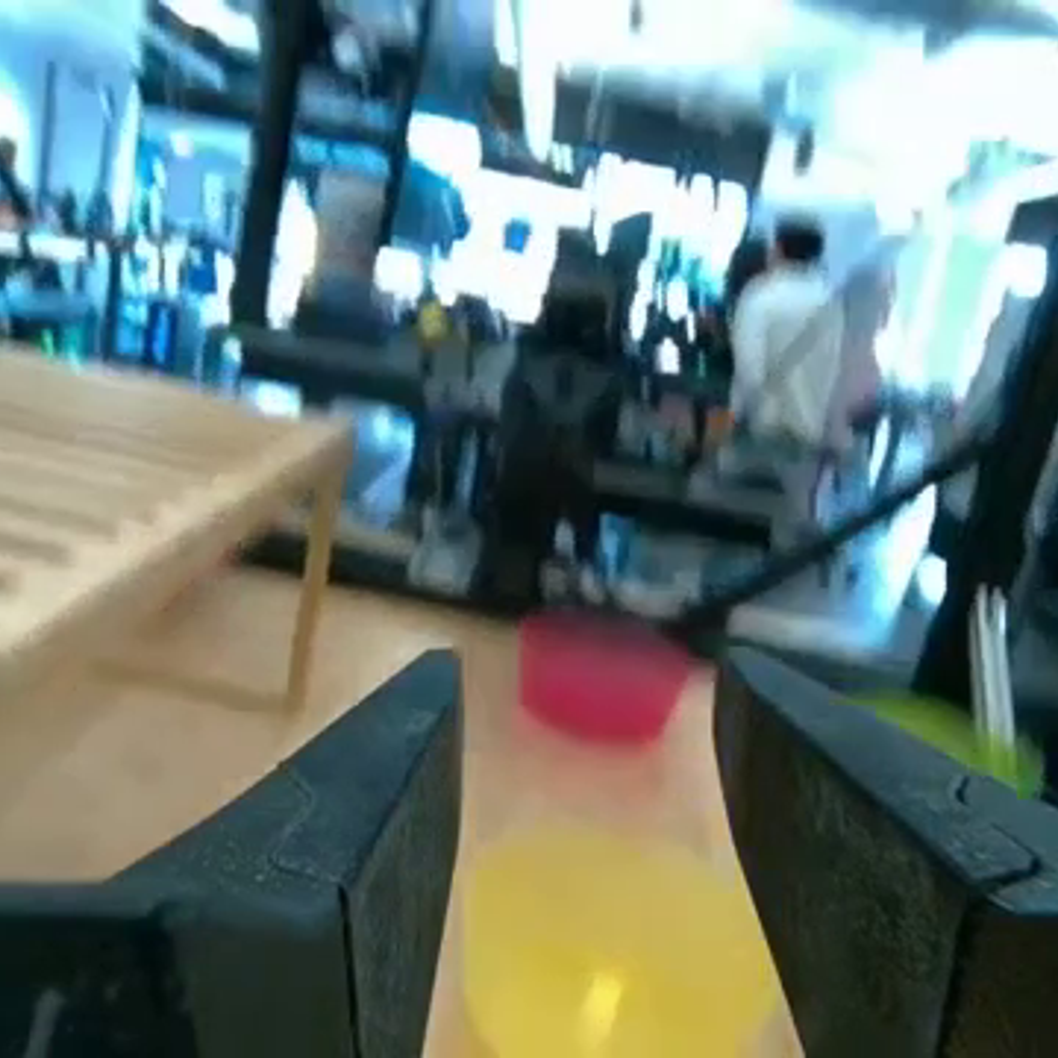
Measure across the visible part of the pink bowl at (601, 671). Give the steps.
True size ≈ 10.6 cm
Edge pixels: (520, 664), (681, 696)
Size in pixels = √((681 - 520)² + (696 - 664)²) = 164 px
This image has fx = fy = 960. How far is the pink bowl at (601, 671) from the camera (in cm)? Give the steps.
Distance from the camera = focal length × true size / size in pixels = 960 × 10.6 / 164 = 62.0 cm
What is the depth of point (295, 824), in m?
0.067
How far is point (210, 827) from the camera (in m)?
0.067
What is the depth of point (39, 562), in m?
0.229
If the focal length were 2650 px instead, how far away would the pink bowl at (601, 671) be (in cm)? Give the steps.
Distance from the camera = focal length × true size / size in pixels = 2650 × 10.6 / 164 = 171.3 cm
